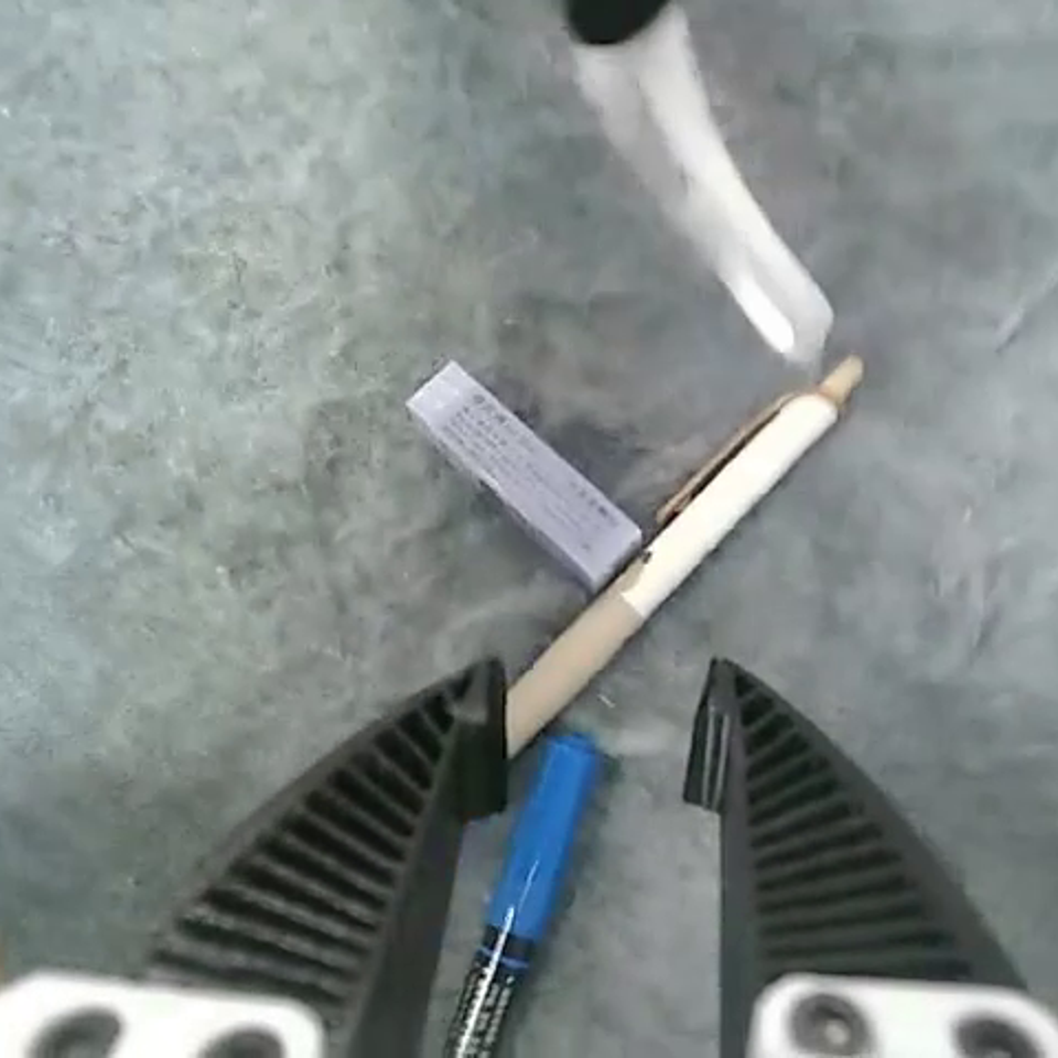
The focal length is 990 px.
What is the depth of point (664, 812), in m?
0.209
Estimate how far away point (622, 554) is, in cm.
21.1
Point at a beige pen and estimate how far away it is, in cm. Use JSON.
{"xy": [682, 552], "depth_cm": 21.4}
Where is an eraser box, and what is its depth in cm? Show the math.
Pixel: (519, 474)
Edge pixels: (500, 499), (547, 446)
Apparent size = sqrt((547 - 500)**2 + (499 - 446)**2) = 71 px
Real size ~ 1.6 cm
Distance = focal length * real size / apparent size = 990 * 1.6 / 71 = 22.3 cm
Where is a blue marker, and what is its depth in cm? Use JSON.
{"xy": [523, 871], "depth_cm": 19.8}
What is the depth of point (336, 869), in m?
0.093
